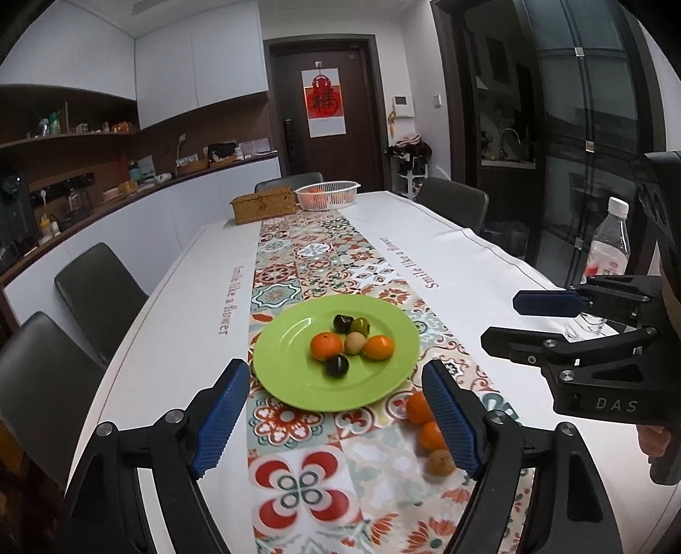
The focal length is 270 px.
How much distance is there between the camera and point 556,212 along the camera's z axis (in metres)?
1.10

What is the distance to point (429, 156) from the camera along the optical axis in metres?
2.04

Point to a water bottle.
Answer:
(609, 248)

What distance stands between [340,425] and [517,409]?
204 mm

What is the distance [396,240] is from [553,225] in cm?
115.5

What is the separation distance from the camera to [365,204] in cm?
105.4

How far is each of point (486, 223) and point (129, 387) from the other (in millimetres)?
2483

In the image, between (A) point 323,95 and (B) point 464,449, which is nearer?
(B) point 464,449

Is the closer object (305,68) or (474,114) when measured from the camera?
(474,114)

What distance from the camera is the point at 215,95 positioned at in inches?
56.78

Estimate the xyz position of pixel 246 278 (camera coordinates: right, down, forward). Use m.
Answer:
(-0.213, 0.003, 0.589)

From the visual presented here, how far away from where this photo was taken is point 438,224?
77.7 cm

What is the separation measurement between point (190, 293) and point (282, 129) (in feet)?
6.57

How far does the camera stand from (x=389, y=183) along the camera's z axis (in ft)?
7.76

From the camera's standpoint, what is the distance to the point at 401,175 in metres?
2.17

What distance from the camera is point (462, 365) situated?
0.30 metres

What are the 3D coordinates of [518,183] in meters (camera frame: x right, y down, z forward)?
(1.637, -0.882, 1.987)

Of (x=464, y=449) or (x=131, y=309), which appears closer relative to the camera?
(x=464, y=449)
